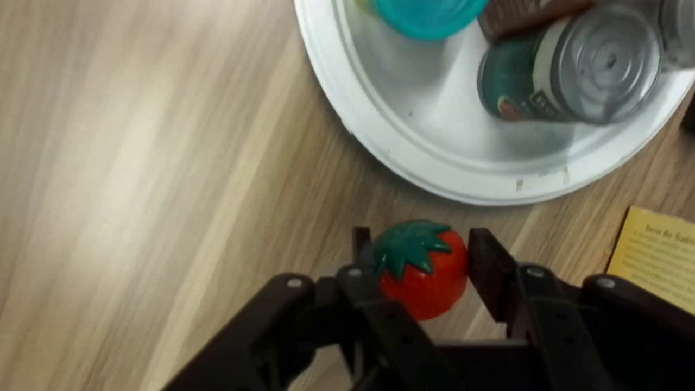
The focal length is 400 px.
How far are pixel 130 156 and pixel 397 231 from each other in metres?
0.132

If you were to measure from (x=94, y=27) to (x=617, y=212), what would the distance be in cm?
29.6

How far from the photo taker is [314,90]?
0.197 metres

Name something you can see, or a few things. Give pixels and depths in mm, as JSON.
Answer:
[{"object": "red fruit", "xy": [442, 285], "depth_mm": 157}]

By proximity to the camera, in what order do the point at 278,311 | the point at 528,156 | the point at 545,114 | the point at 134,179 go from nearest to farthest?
the point at 278,311
the point at 545,114
the point at 134,179
the point at 528,156

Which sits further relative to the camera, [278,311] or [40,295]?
[40,295]

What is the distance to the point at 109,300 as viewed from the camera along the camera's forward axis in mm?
204

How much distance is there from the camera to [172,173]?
0.641 feet

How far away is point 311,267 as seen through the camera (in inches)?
8.56

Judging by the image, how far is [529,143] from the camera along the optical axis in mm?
218

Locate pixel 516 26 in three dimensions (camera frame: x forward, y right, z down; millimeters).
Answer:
(179, 75, -77)

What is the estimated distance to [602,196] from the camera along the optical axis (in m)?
0.239

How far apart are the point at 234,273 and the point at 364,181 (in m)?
0.085

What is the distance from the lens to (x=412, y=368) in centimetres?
7.7

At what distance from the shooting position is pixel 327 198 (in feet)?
0.690

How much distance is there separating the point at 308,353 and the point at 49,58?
0.172 m

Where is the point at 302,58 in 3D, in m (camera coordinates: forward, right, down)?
(0.193, -0.023, -0.067)

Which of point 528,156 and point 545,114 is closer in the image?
point 545,114
